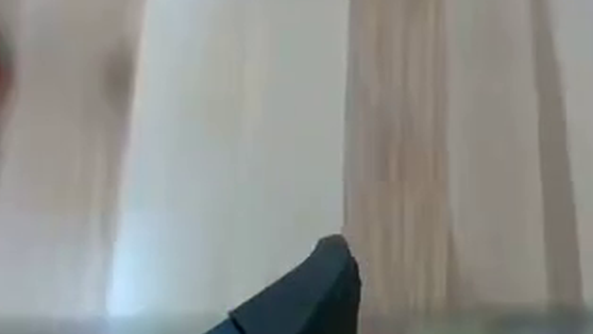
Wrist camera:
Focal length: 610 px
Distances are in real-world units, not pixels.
est. distance the spot at (144, 287) to the spot at (306, 155) = 8 centimeters
the spot at (306, 155) camera depth = 26 centimeters
measured depth of the spot at (503, 246) = 25 centimeters
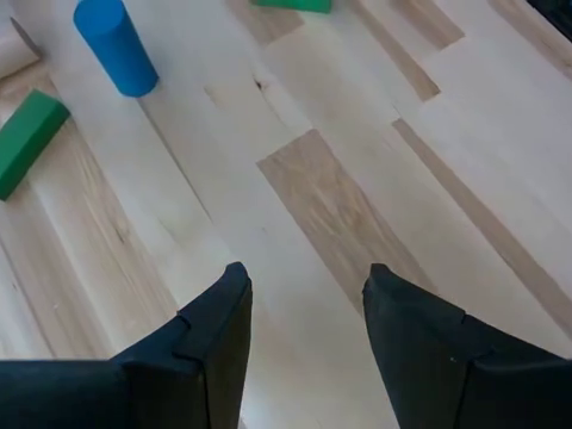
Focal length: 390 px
est. distance the spot at (347, 171) to the spot at (215, 348) = 20 centimeters
the spot at (452, 377) camera depth = 6 centimeters
measured depth of the spot at (215, 348) = 6 centimeters
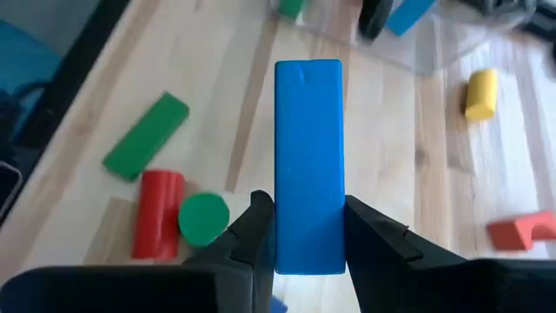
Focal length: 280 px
est. distance the spot at (254, 115) to the spot at (212, 262) = 21 centimeters
the spot at (330, 67) camera depth = 10 centimeters
measured depth of the spot at (322, 169) = 10 centimeters
